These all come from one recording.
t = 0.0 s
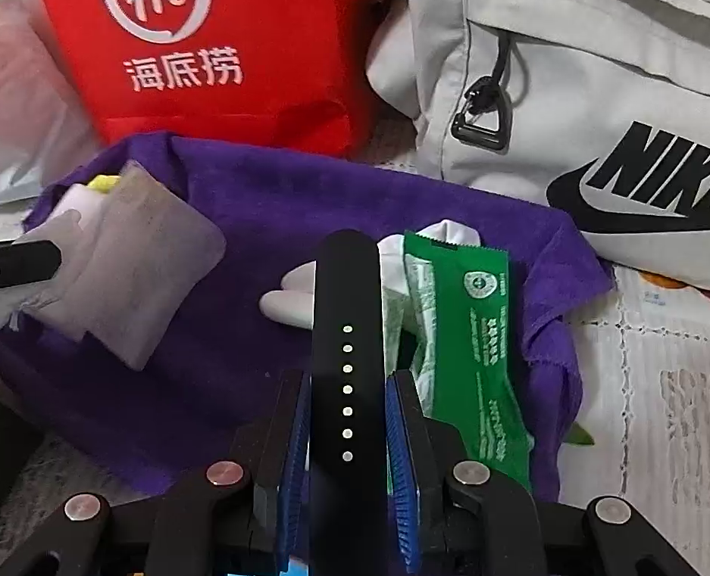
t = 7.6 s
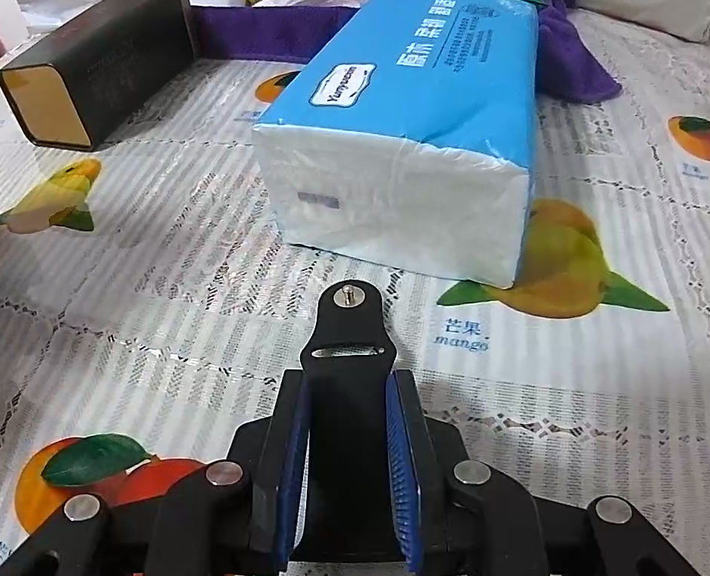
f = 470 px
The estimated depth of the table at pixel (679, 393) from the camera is 0.126 meters.
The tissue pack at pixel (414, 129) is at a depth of 0.127 meters.
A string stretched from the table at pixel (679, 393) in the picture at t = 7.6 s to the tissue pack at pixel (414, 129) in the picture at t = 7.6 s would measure 0.123 meters.
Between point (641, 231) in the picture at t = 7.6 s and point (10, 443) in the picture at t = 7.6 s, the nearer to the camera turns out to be point (10, 443) in the picture at t = 7.6 s.
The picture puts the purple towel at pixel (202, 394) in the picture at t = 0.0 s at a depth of 0.221 meters.
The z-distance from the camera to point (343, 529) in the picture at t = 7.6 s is 0.105 meters.
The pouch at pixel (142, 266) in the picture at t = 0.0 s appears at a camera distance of 0.239 meters.
